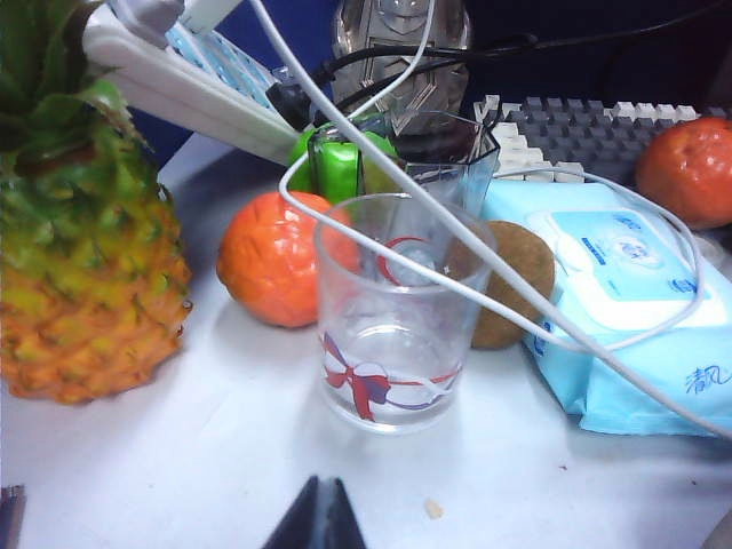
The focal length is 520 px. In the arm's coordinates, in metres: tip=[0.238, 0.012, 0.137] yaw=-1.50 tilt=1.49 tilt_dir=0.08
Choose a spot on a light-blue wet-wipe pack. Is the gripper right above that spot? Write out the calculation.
Light-blue wet-wipe pack: at (622, 309)
Spot straight below the gripper: below the picture
Error right in the picture ~ 0.138 m
Error up in the picture ~ 0.161 m
Picture right, in the arm's axes = (cos(yaw), sin(yaw)) = (cos(-1.50), sin(-1.50)) = (0.071, -0.997)
Picture up, in the arm's axes = (-sin(yaw), cos(yaw)) = (0.997, 0.071)
Move = error right * picture right + error up * picture up = 0.138 * (0.071, -0.997) + 0.161 * (0.997, 0.071) = (0.170, -0.126) m
Target = tip + move = (0.238, 0.012) + (0.170, -0.126) = (0.408, -0.114) m
Length of the move = sqrt(0.170**2 + (-0.126)**2) = 0.212 m
Lined up (within 0.02 m)? 0.212 >= 0.02, so no
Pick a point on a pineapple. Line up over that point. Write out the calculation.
Pineapple: at (80, 229)
Spot straight below the gripper: below the picture
Error right in the picture ~ -0.105 m
Error up in the picture ~ 0.117 m
Picture right, in the arm's axes = (cos(yaw), sin(yaw)) = (cos(-1.50), sin(-1.50)) = (0.071, -0.997)
Picture up, in the arm's axes = (-sin(yaw), cos(yaw)) = (0.997, 0.071)
Move = error right * picture right + error up * picture up = -0.105 * (0.071, -0.997) + 0.117 * (0.997, 0.071) = (0.109, 0.113) m
Target = tip + move = (0.238, 0.012) + (0.109, 0.113) = (0.347, 0.125) m
Length of the move = sqrt(0.109**2 + 0.113**2) = 0.157 m
Lined up before moving (within 0.02 m)? 0.157 >= 0.02, so no
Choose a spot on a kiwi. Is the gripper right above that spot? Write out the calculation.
Kiwi: at (527, 253)
Spot straight below the gripper: below the picture
Error right in the picture ~ 0.085 m
Error up in the picture ~ 0.170 m
Picture right, in the arm's axes = (cos(yaw), sin(yaw)) = (cos(-1.50), sin(-1.50)) = (0.071, -0.997)
Picture up, in the arm's axes = (-sin(yaw), cos(yaw)) = (0.997, 0.071)
Move = error right * picture right + error up * picture up = 0.085 * (0.071, -0.997) + 0.170 * (0.997, 0.071) = (0.176, -0.073) m
Target = tip + move = (0.238, 0.012) + (0.176, -0.073) = (0.414, -0.061) m
Length of the move = sqrt(0.176**2 + (-0.073)**2) = 0.191 m
Lined up (within 0.02 m)? 0.191 >= 0.02, so no
